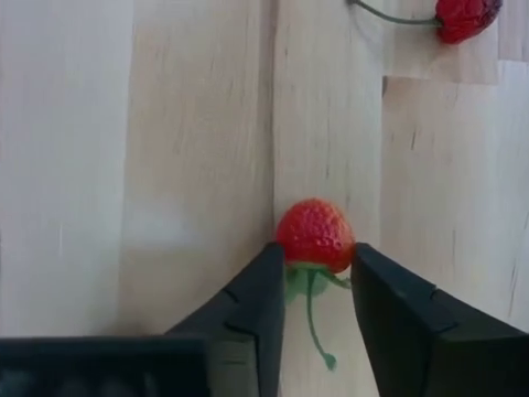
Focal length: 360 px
The side-to-side move that centers the gripper on the small strawberry is 0.4 cm left.
In the eye-in-hand camera, the up/down gap between the gripper's aim and the small strawberry is 0.6 cm up.
